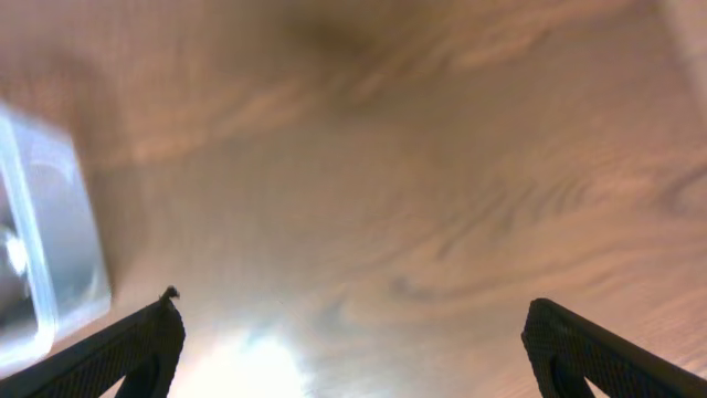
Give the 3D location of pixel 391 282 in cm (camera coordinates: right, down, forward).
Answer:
(4.1, 8.4, 35.5)

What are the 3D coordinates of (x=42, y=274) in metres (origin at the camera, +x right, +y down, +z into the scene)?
(-0.205, 0.052, 0.237)

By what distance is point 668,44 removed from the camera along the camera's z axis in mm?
408

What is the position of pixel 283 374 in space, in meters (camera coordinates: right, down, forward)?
(-0.063, 0.168, 0.338)

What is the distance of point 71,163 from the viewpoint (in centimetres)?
32.6

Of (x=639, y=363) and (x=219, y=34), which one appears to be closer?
(x=639, y=363)

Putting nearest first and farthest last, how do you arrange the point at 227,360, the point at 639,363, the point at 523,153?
the point at 639,363, the point at 227,360, the point at 523,153

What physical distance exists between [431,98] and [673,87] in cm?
28.6

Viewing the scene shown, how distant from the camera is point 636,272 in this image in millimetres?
383

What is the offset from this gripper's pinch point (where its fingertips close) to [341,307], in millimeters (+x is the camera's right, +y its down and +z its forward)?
(-8, 72, 254)

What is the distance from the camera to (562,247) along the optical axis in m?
0.377

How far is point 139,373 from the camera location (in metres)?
0.083

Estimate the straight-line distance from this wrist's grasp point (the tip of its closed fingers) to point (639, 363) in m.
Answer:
0.061

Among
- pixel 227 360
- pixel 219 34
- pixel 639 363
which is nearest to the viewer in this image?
pixel 639 363

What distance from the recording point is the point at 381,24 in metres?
0.375

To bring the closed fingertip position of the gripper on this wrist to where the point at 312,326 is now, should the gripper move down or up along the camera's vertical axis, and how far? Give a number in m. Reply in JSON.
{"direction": "down", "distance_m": 0.089}

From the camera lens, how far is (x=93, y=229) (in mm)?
329

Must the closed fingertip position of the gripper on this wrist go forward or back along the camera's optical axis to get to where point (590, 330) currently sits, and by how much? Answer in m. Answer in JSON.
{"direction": "back", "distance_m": 0.019}

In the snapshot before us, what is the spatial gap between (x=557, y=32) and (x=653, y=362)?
1.413ft

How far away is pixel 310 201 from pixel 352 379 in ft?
0.580

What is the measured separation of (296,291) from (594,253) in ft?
1.038

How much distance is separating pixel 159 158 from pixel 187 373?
20.3 cm

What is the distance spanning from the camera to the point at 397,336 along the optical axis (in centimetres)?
35.2

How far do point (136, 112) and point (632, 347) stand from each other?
0.394 metres

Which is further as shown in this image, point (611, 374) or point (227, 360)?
point (227, 360)

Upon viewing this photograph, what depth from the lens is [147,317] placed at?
8.0cm

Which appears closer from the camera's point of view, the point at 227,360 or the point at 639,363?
the point at 639,363
